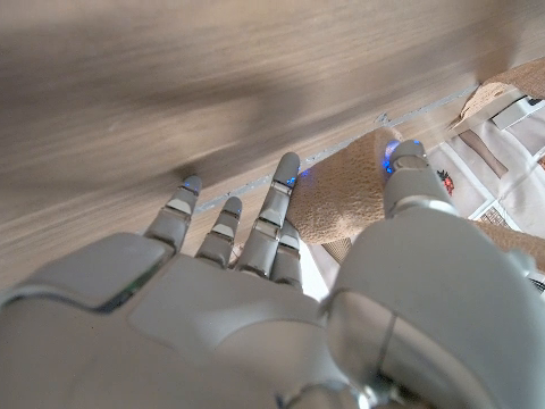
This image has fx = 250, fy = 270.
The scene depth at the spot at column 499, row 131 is 738 millimetres.
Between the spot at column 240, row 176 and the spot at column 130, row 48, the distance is 143 millimetres.
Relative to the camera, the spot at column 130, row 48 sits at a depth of 92 millimetres.
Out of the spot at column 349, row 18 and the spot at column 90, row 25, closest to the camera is the spot at column 90, row 25.
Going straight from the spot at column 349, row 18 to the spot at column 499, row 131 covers 867 millimetres.
